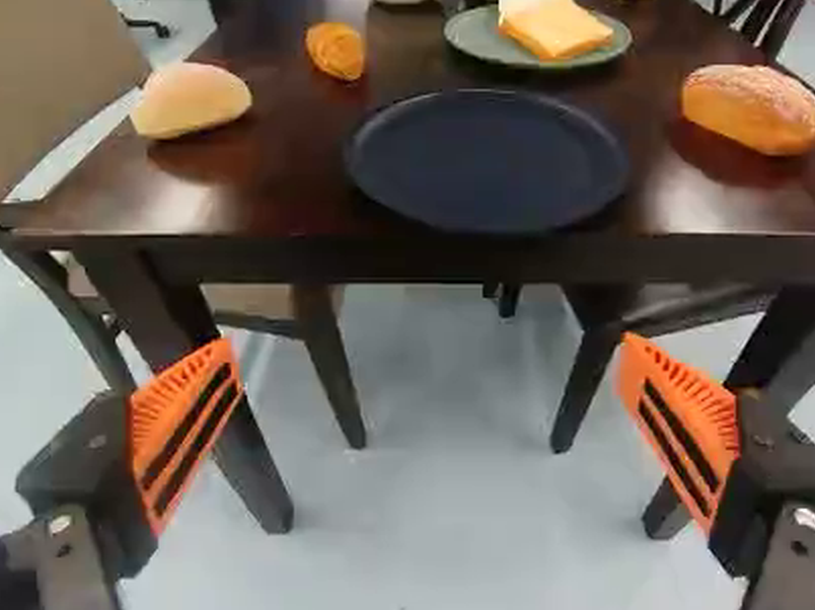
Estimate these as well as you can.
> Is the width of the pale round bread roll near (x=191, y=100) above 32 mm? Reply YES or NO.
YES
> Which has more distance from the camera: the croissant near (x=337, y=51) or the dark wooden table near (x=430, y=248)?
the croissant
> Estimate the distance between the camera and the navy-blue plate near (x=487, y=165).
439 mm
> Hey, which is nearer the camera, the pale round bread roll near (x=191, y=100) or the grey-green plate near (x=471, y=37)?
the pale round bread roll
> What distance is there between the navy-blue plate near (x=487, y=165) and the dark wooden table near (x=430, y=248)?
108 mm
